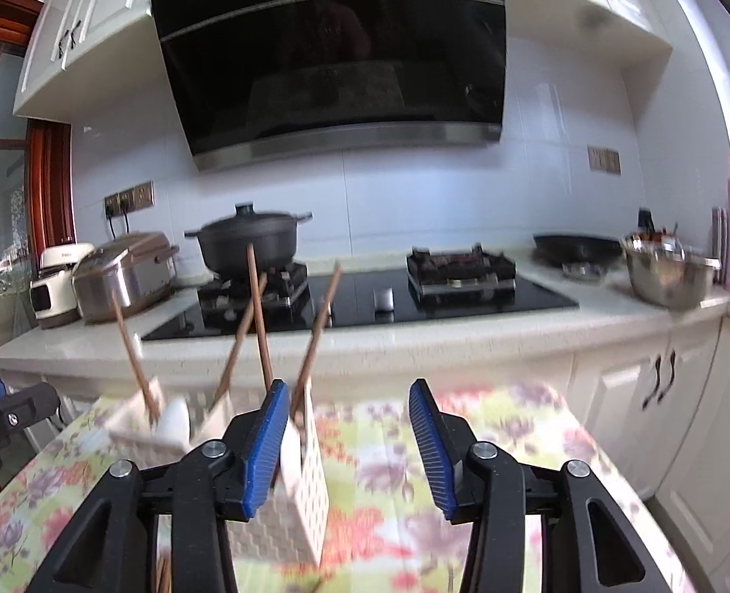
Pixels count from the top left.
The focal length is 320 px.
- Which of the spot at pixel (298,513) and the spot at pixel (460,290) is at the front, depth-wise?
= spot at pixel (298,513)
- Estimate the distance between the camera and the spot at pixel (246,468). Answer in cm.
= 7
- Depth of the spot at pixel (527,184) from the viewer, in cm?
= 93
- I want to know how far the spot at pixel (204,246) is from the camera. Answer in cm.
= 63
